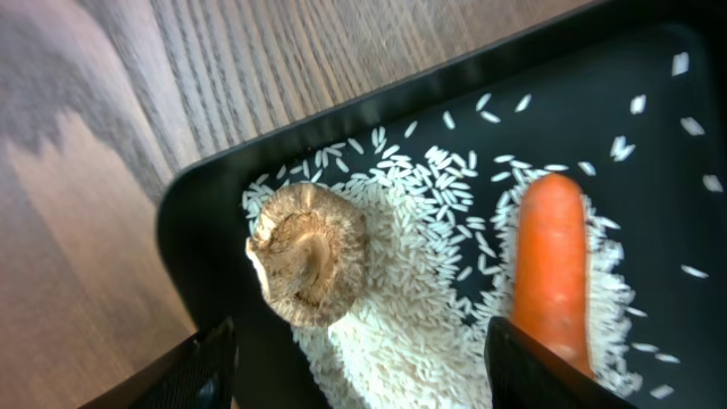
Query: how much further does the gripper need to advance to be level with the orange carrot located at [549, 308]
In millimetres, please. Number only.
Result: 20
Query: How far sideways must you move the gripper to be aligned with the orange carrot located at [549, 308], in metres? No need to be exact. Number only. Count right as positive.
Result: +0.06
